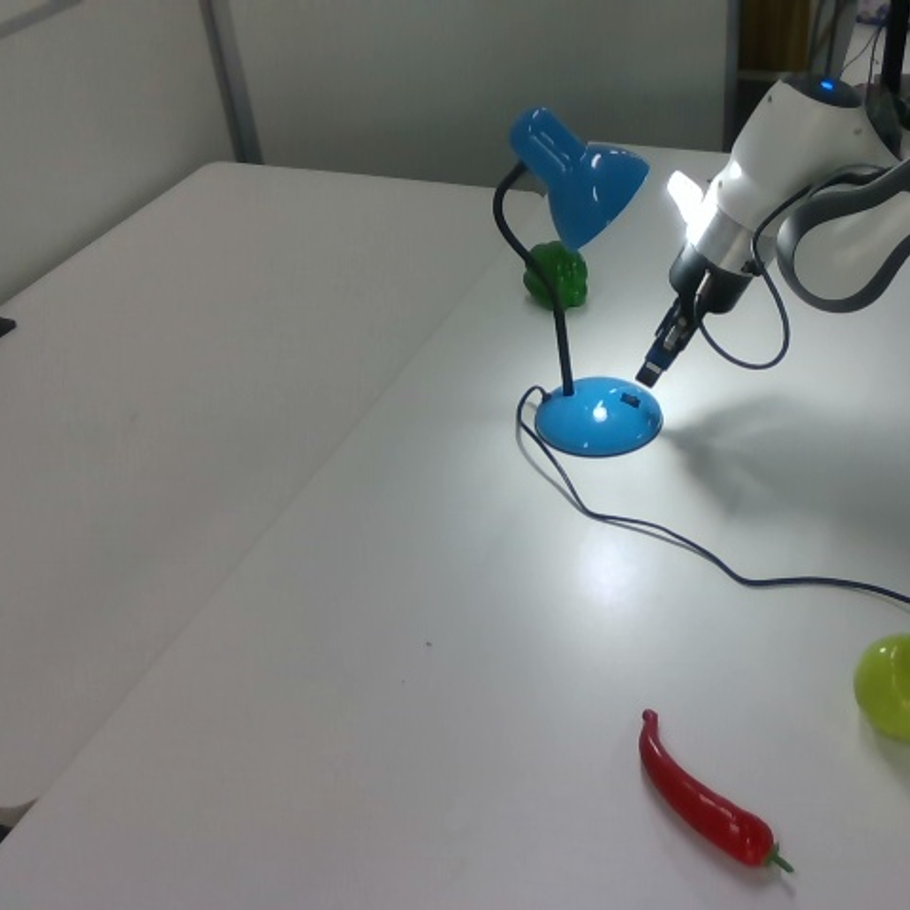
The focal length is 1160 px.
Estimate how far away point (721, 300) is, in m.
1.103
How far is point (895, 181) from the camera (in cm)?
90.2
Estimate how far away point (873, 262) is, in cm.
92.7
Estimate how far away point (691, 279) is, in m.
1.097
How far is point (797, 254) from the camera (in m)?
0.947
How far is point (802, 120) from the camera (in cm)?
97.3
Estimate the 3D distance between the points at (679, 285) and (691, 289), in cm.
1.3
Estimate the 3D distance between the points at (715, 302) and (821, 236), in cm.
18.8
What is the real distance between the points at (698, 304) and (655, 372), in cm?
11.1
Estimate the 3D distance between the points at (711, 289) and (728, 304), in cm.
2.9
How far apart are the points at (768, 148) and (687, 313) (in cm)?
18.5
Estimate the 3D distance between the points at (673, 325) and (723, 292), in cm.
6.0
